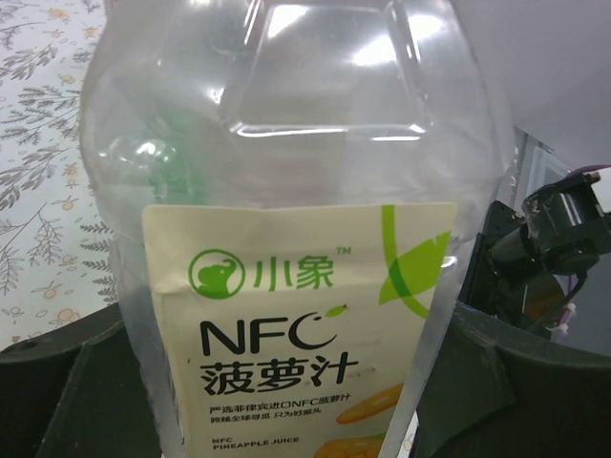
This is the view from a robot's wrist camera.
### point column 37, row 376 further than 0.045 meters from cam
True or false?
True

### point column 147, row 394 further than 0.2 meters from cam
True or false?
False

### point column 89, row 407 further than 0.17 meters from cam
True or false?
False

### point column 471, row 385 further than 0.05 meters from cam
True or false?
True

### point column 91, row 228 further than 0.59 meters from cam
True or false?
False

### point column 495, row 440 further than 0.04 meters from cam
True or false?
True

### In this picture, how far from the camera is point column 521, row 184?
0.577 meters

### Compute the norm of the vector from point column 495, row 440 to point column 471, row 385.
0.012 meters

